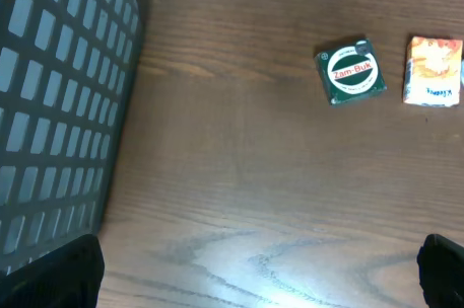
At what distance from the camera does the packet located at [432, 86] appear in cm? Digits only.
36.2
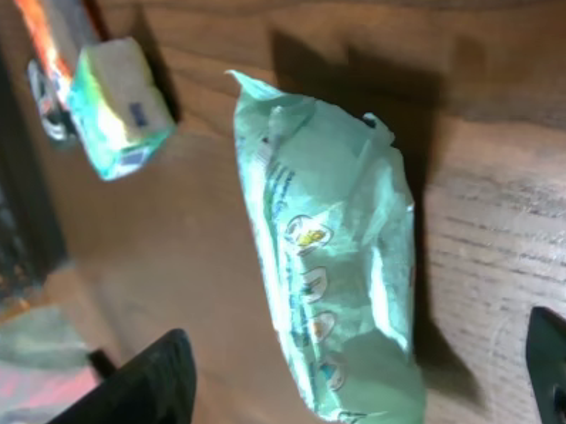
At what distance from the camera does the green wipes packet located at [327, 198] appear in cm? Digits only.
11.4
